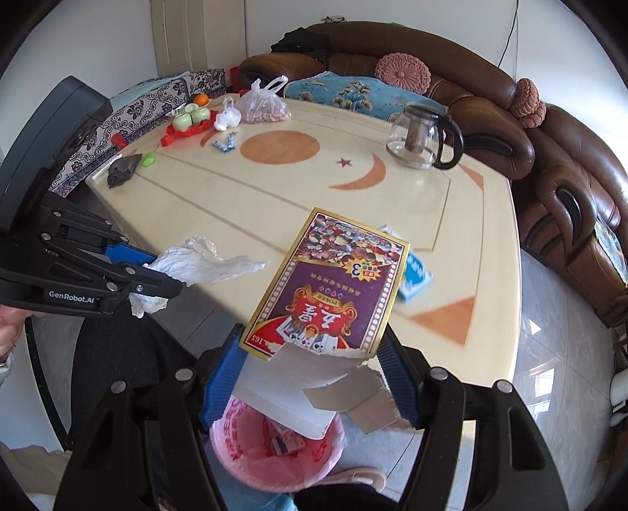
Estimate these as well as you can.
Work out how far the worktop @ (x=314, y=189) is from the camera's viewpoint.

About 454 mm.

Depth to point (x=353, y=464), please.

About 517 mm.

If you measured from the camera, how much farther would point (x=207, y=81) be than point (x=411, y=416)?

About 1340 mm.

Looking at this photo, what's the depth of point (x=236, y=278)?

About 336 mm.

please estimate depth for point (x=154, y=97)

About 1142 mm.

Tell me the distance between the camera and point (x=218, y=69).

About 1400 mm.

